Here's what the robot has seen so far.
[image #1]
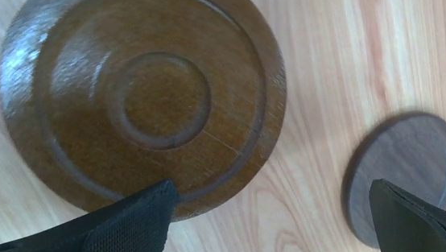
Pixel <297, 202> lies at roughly 18 centimeters from the camera.
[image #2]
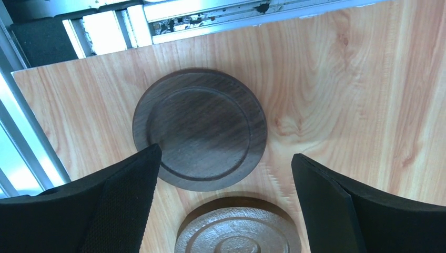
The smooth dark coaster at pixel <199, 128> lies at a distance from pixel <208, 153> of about 2 centimeters.
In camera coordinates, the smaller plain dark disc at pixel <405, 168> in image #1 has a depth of 19 centimeters.
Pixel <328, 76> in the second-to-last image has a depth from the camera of 17 centimeters.
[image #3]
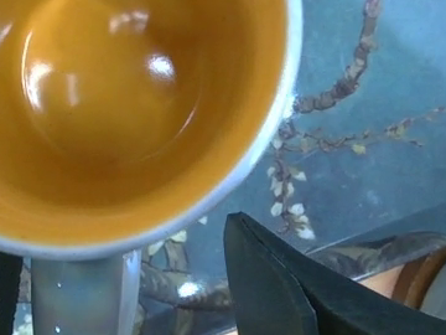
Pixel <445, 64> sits 23 centimeters from the camera.
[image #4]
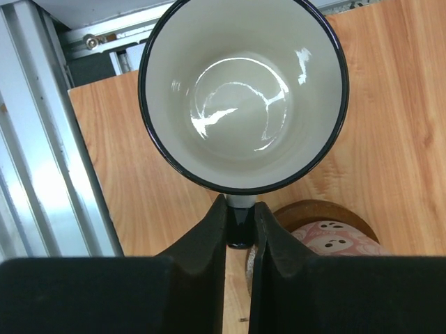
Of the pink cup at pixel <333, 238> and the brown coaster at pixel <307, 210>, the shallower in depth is the pink cup.
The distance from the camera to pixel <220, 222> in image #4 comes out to 11 centimeters.
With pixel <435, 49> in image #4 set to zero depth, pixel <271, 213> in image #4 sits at -10 centimeters.
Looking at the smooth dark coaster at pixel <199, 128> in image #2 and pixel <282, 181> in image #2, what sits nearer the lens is the smooth dark coaster at pixel <199, 128> in image #2.
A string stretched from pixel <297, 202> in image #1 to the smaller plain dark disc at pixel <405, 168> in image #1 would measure 7 centimeters.
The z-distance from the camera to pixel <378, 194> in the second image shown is 8 centimeters.
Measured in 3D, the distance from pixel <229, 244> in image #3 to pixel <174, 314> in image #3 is 10 centimeters.
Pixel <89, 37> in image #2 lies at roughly 15 centimeters from the camera.
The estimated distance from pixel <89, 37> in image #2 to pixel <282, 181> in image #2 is 17 centimeters.
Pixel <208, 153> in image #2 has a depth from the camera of 16 centimeters.
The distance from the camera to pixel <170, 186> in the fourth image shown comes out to 23 centimeters.
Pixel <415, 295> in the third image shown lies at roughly 23 centimeters from the camera.
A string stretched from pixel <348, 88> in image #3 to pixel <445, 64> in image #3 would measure 4 centimeters.
